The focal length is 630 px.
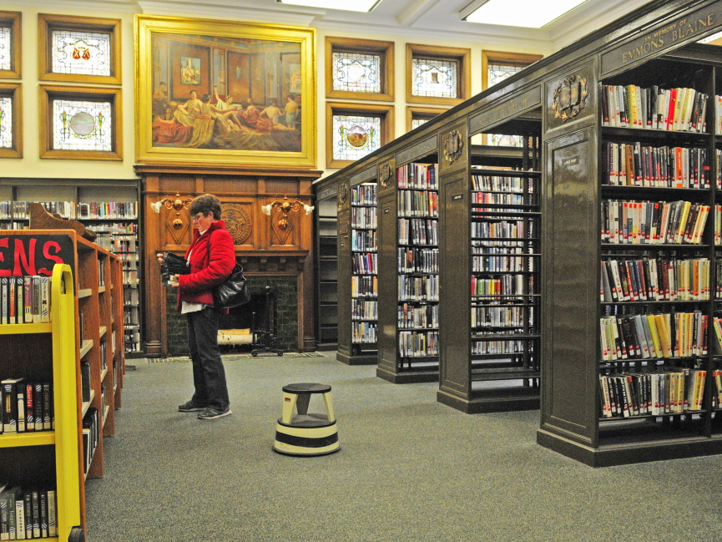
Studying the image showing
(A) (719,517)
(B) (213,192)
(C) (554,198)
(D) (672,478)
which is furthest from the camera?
(B) (213,192)

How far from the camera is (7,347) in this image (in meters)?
2.55

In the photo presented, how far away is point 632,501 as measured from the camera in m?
3.24

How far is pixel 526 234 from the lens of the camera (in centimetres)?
674

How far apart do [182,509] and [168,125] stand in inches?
306

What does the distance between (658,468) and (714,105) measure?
7.71 feet

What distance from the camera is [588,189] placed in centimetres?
393

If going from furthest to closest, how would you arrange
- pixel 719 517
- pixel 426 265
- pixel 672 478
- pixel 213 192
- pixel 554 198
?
pixel 213 192 → pixel 426 265 → pixel 554 198 → pixel 672 478 → pixel 719 517

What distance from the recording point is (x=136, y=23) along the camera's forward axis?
9575 mm

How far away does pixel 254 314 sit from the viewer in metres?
9.55

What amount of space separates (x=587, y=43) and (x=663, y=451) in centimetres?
257

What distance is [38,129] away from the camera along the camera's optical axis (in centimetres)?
945

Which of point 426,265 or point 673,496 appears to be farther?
point 426,265

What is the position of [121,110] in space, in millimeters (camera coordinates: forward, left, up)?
(9723, 3731, 2496)

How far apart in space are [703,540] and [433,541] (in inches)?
45.4

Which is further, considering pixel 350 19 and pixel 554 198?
pixel 350 19

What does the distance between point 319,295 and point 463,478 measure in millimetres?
6727

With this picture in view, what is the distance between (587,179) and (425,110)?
7532mm

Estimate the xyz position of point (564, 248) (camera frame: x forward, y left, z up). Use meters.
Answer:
(4.15, -1.32, 0.15)

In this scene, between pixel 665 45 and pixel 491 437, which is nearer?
pixel 665 45

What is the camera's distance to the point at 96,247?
3.38 metres

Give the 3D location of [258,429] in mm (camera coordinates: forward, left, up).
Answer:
(4741, 775, -1197)

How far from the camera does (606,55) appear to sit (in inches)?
148
